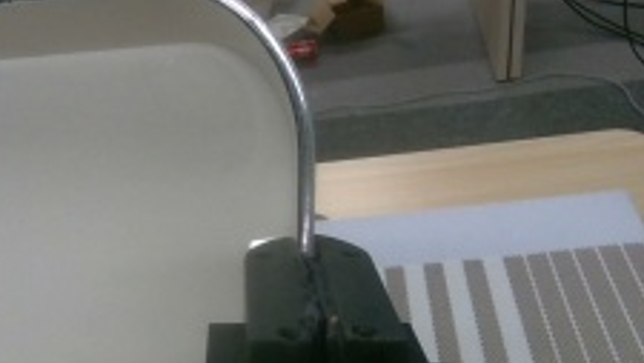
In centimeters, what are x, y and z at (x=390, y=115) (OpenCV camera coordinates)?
(17.8, -17.3, 173.8)

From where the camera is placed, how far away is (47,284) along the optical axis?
166mm

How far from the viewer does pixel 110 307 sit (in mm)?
162

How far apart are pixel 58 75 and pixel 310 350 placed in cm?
12.5

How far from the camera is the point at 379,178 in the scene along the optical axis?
0.477m

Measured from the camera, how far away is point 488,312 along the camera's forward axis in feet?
1.132

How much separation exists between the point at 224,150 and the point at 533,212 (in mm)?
288

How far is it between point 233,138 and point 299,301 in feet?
0.253

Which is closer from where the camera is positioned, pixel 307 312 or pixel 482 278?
pixel 307 312

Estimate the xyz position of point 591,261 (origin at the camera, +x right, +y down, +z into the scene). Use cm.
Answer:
(14.9, 4.6, 36.4)

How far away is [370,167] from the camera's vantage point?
49.0cm

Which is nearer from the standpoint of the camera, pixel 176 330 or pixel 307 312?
pixel 307 312

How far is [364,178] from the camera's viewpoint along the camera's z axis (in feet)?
1.574

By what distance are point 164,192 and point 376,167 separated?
33.8cm

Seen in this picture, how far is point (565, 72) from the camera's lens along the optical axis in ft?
5.763

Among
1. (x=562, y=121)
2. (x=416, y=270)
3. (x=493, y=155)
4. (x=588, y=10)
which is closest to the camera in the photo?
(x=416, y=270)

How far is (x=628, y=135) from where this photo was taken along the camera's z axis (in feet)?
1.574

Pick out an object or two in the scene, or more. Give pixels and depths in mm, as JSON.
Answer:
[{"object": "tray", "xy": [27, 290], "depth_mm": 167}]
